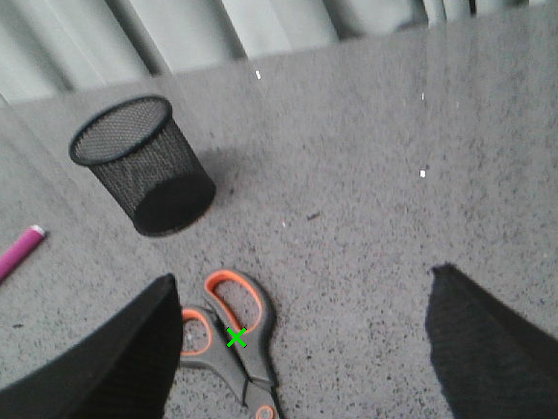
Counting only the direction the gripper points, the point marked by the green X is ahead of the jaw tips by 15.7 centimetres.
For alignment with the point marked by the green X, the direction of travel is left.
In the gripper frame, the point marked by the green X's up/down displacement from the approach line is 13.7 centimetres down.
